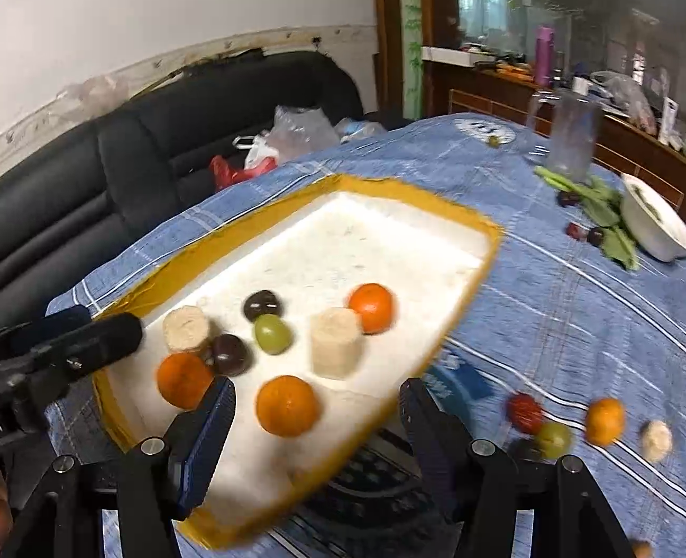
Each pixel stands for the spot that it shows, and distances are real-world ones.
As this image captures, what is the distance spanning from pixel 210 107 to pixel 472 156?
852mm

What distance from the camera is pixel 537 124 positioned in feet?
2.95

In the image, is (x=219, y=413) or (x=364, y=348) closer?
(x=219, y=413)

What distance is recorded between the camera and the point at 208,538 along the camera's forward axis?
9.0cm

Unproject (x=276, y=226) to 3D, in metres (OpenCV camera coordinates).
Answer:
(-0.063, -0.050, 0.304)

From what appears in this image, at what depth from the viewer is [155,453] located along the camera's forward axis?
63mm

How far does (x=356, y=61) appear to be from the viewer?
4.637 ft

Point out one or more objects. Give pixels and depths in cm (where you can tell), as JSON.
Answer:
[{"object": "banana chunk", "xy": [657, 440]}, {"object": "red fruit", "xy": [524, 412], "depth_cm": 16.1}, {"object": "white bowl", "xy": [657, 228]}, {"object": "small brown fruit", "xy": [641, 550]}, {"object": "green grape", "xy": [553, 440], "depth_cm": 14.1}, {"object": "clear jug", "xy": [571, 138]}]

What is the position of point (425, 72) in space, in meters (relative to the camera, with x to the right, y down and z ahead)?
(0.366, -0.876, 1.147)

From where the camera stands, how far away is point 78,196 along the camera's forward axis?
0.67 meters

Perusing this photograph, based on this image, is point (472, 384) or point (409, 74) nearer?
point (472, 384)

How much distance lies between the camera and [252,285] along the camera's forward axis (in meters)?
0.26

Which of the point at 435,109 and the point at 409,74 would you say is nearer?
the point at 435,109

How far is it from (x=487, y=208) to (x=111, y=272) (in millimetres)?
402

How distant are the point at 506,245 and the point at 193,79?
1.10m

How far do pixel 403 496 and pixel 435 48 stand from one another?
1361mm

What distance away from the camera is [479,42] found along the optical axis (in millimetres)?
1044

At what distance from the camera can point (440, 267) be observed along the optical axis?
27.4cm
